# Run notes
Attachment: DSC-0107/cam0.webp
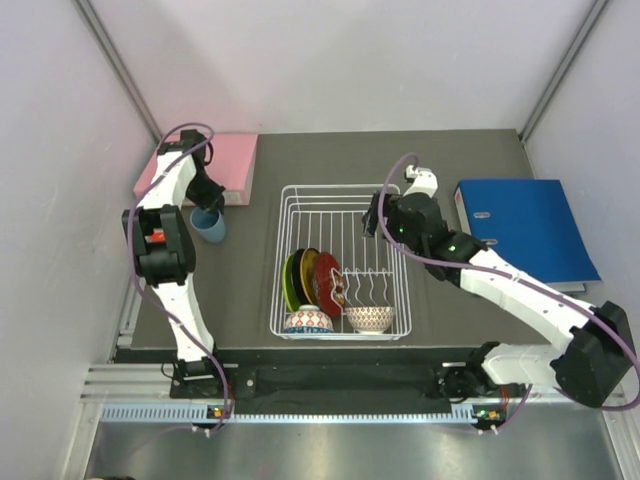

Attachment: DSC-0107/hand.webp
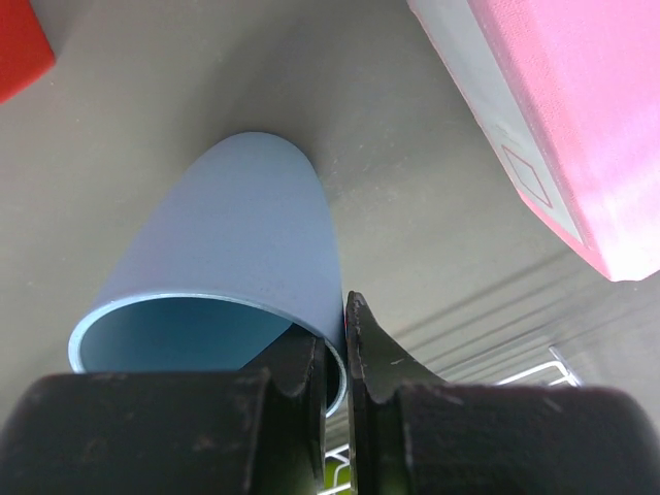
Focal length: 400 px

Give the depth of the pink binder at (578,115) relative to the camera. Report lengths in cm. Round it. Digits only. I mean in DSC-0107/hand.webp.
10
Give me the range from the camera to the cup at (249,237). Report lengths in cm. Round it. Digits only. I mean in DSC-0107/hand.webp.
11
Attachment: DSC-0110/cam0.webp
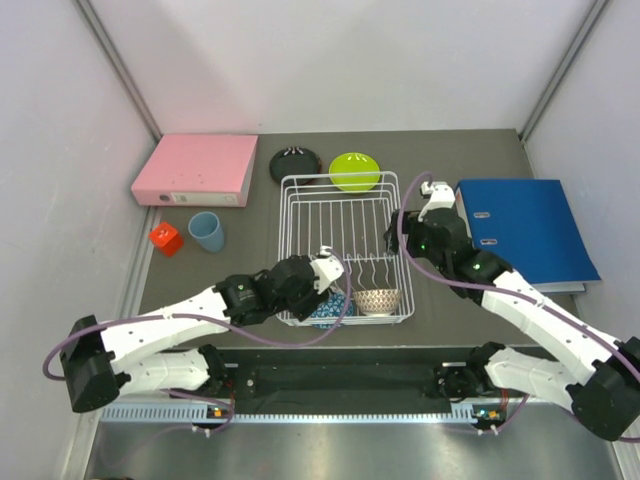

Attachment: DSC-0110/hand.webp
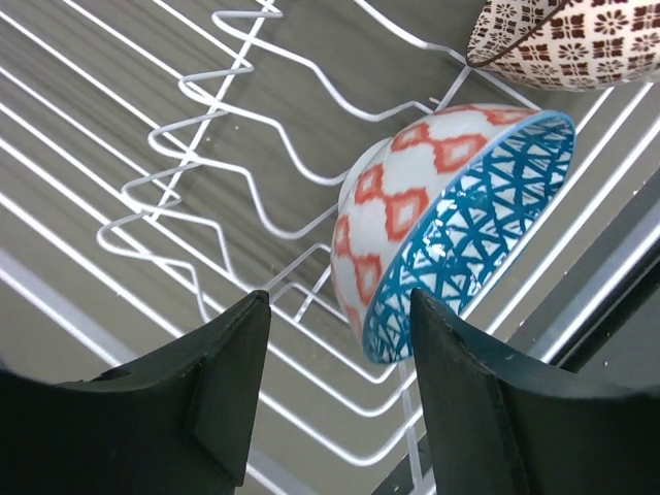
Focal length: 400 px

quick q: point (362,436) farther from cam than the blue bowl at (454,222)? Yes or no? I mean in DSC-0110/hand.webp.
Yes.
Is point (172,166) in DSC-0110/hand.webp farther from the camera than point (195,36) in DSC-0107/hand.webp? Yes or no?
Yes.
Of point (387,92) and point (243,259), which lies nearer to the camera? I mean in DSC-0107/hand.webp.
point (243,259)
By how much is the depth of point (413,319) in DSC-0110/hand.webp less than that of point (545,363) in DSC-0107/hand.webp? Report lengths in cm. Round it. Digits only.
17
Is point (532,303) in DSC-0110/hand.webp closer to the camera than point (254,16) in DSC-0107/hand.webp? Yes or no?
No.
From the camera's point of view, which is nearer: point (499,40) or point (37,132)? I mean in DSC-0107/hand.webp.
point (499,40)
